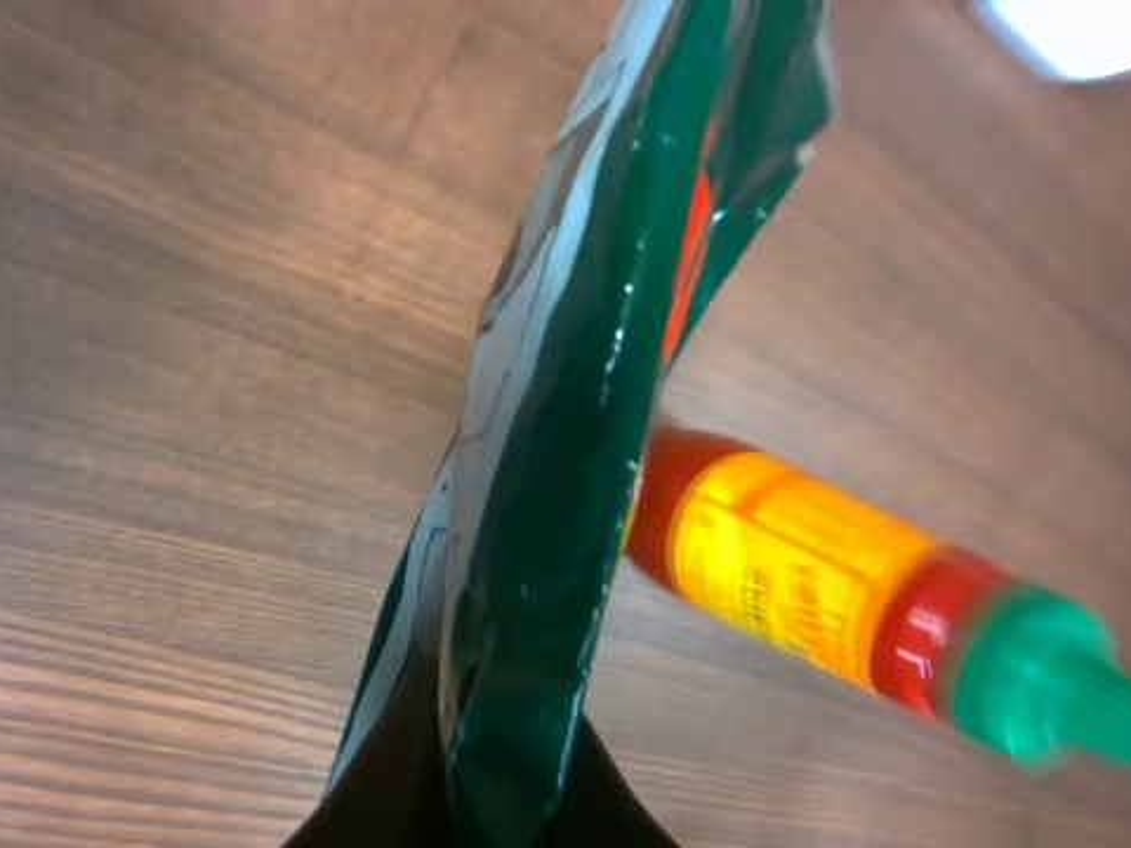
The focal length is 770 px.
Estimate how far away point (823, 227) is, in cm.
31.6
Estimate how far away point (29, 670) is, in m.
0.23
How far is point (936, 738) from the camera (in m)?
0.43
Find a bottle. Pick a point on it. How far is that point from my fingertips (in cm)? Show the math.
Where the fingertips would meet: pixel (477, 695), depth ≈ 9.5 cm
Bottle: pixel (898, 611), depth ≈ 19.2 cm
Forward = object depth − fingertip depth = 19.2 − 9.5 = 9.7 cm
Right of the fingertips ≈ 10.6 cm
Down from the fingertips ≈ 1.3 cm
Distance = √(forward² + right² + down²) = √(9.7² + 10.6² + 1.3²) = 14.4 cm
